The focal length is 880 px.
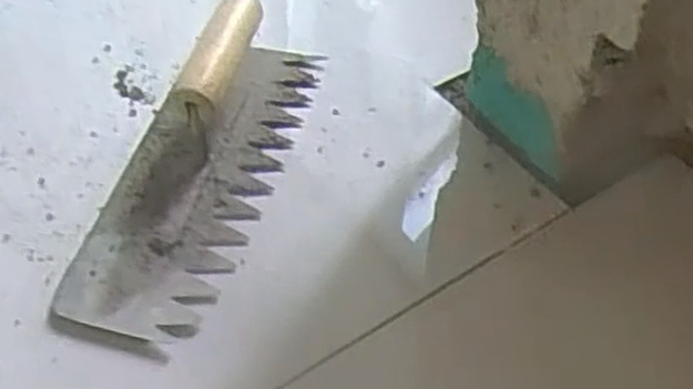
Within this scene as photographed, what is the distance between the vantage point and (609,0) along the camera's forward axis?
1.659 feet

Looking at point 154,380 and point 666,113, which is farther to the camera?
point 666,113

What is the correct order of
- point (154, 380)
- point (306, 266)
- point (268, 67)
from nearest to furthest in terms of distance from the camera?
point (154, 380) → point (306, 266) → point (268, 67)

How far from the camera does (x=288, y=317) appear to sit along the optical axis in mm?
548

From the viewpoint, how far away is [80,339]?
1.720 ft

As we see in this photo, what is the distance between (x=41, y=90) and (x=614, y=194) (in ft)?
1.40

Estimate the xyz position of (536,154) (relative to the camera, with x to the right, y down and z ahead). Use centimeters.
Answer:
(13.4, -2.8, 62.5)

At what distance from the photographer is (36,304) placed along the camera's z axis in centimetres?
54.1

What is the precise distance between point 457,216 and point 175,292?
0.19 meters

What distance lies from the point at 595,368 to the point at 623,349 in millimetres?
24

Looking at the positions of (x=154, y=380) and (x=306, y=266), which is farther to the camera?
(x=306, y=266)

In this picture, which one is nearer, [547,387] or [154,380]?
[154,380]

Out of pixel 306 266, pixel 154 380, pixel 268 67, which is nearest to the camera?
pixel 154 380

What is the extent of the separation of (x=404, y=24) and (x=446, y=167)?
6.24 inches

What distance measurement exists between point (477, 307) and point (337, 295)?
90 millimetres

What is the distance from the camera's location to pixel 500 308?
572 mm

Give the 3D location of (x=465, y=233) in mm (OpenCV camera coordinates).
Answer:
(80, 26, 593)

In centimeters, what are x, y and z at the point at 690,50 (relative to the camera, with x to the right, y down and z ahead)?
(22.9, -9.6, 58.7)

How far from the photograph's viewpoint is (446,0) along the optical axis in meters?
0.74

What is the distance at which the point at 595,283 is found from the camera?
1.946ft

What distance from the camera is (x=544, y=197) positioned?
60.6 cm

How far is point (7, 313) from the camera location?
536 millimetres

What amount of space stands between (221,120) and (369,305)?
181 mm
